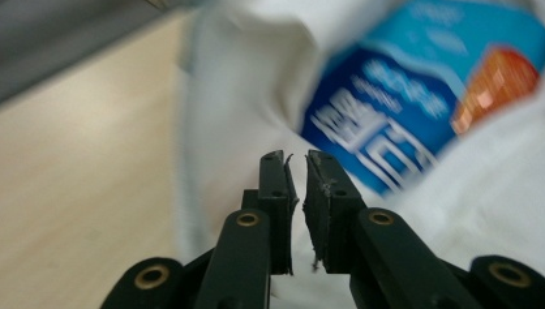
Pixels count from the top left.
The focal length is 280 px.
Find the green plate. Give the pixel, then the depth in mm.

Not in this picture

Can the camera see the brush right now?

Nope

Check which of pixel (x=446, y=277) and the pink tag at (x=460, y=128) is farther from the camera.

Not in the image

